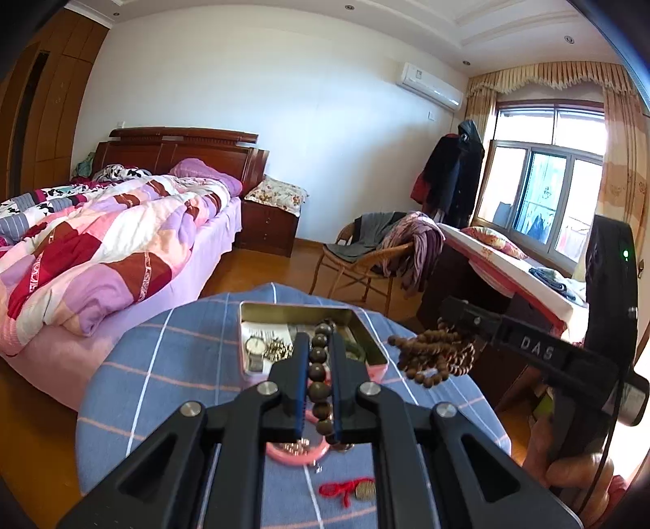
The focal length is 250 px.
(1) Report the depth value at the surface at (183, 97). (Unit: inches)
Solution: 70.5 inches.
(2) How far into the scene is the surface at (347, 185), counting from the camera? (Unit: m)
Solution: Estimated at 2.436 metres.
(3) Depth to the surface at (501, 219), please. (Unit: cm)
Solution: 211.3 centimetres.
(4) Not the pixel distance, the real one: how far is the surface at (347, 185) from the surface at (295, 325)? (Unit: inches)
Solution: Straight line: 89.9 inches.
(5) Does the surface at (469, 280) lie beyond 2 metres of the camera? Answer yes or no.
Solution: No
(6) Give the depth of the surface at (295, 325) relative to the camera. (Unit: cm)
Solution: That's 42.3 centimetres.
